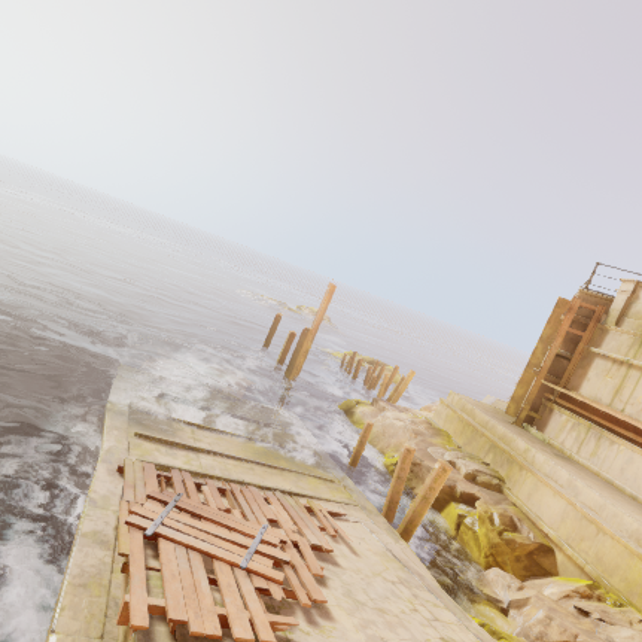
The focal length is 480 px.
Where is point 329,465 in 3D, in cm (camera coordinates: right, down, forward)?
(18, 446, 1464)

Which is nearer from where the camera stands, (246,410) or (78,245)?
(246,410)

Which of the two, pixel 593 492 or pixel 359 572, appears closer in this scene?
pixel 359 572

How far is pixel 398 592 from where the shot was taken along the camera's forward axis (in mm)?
8469

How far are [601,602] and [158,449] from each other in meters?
9.96

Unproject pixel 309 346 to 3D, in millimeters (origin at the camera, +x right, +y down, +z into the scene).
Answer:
(-762, 1354, 24418)

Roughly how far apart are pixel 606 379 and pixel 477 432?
13.5ft

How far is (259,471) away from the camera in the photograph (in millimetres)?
12101

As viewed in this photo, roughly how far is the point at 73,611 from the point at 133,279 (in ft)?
126

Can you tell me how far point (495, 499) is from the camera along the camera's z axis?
45.3 feet

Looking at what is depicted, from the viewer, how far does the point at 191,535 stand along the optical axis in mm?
7113

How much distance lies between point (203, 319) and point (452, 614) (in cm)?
2930

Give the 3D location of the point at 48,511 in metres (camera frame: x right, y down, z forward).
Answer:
(-5.21, 3.65, 8.42)

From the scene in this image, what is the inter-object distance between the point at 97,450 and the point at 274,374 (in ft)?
48.4

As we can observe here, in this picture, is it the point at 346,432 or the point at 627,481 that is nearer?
the point at 627,481

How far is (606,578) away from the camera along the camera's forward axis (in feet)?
35.6

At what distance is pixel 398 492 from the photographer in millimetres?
12539

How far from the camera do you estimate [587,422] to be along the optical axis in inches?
602

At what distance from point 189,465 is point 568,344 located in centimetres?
1328

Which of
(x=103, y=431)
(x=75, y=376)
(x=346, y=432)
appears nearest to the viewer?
(x=103, y=431)

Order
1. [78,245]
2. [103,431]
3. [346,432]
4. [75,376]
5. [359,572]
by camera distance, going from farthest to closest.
[78,245] → [346,432] → [75,376] → [103,431] → [359,572]

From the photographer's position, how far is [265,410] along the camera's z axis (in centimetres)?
1795

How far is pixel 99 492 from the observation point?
8.14 meters
